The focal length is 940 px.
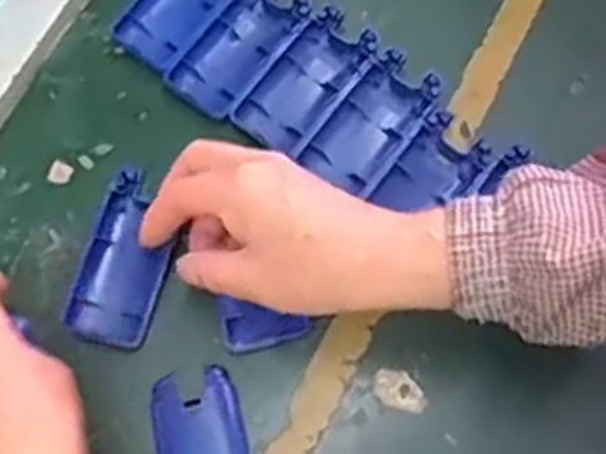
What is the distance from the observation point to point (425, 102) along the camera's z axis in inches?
20.80

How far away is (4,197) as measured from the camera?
1.728ft

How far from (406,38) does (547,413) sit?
0.225 m

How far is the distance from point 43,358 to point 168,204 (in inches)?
3.60

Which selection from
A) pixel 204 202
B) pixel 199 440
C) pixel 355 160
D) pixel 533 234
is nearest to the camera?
pixel 533 234

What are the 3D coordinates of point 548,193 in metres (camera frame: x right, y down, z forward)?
(0.103, -0.015, 0.397)

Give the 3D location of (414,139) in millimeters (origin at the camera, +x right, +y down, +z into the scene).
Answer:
(62, -49, 522)

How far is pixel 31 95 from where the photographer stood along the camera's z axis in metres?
0.541

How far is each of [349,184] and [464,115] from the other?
0.081 metres

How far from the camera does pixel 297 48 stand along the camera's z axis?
54.2 cm

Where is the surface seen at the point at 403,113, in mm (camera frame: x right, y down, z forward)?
(57, -64, 530)

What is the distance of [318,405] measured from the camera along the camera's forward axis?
49.0cm

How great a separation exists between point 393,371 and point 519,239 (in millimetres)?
140

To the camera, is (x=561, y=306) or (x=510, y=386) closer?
(x=561, y=306)

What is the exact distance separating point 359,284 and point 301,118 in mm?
162

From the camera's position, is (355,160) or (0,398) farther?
(355,160)

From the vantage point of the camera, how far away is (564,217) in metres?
0.386

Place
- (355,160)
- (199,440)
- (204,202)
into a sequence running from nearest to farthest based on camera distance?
(204,202), (199,440), (355,160)

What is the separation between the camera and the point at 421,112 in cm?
52.7

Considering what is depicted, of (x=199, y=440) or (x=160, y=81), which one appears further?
(x=160, y=81)

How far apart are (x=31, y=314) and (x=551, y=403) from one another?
28.0cm

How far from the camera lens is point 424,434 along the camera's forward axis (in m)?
0.488

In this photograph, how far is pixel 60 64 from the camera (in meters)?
0.546
